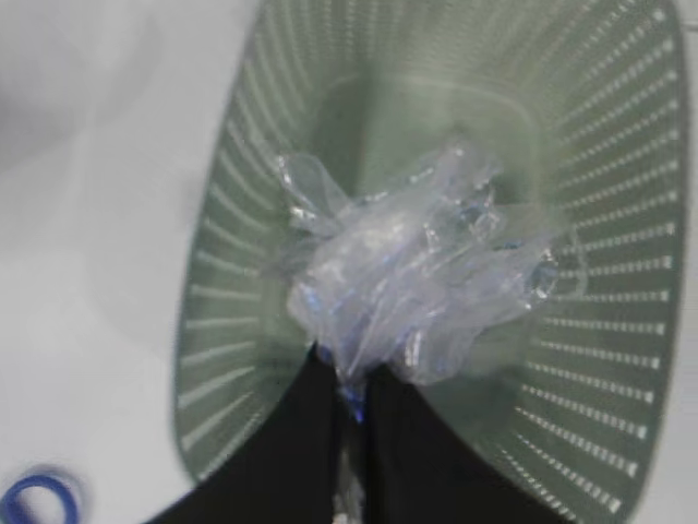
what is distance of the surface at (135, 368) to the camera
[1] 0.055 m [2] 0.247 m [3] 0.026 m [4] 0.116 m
[2]
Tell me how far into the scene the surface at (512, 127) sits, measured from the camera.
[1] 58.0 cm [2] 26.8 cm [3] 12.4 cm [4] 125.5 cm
[2]
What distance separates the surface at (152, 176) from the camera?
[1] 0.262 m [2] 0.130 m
[1]
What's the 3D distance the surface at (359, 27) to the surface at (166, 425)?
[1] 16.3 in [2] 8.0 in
[2]
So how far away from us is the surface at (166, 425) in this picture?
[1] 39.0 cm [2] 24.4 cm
[2]
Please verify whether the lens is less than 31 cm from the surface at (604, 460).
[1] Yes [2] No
[1]
